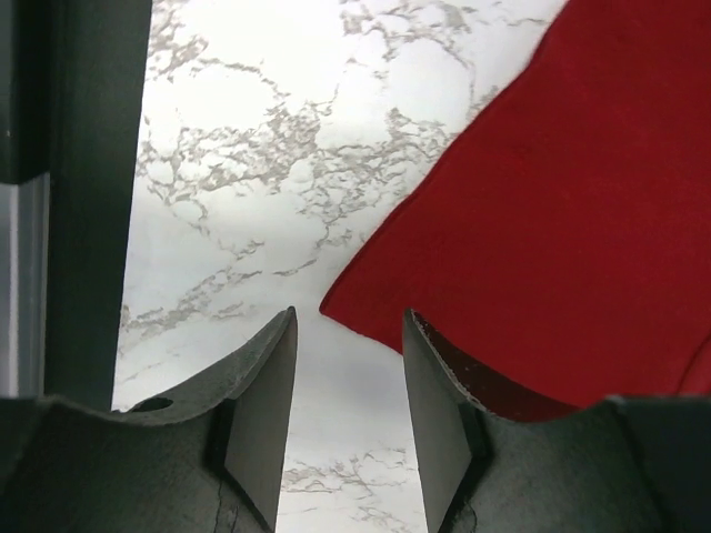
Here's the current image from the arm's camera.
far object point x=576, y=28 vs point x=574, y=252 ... point x=574, y=252
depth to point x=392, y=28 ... 0.137 metres
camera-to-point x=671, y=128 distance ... 0.149 metres
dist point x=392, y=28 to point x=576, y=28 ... 0.059 metres
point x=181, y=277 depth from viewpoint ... 0.168 metres
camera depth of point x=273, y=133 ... 0.148 metres
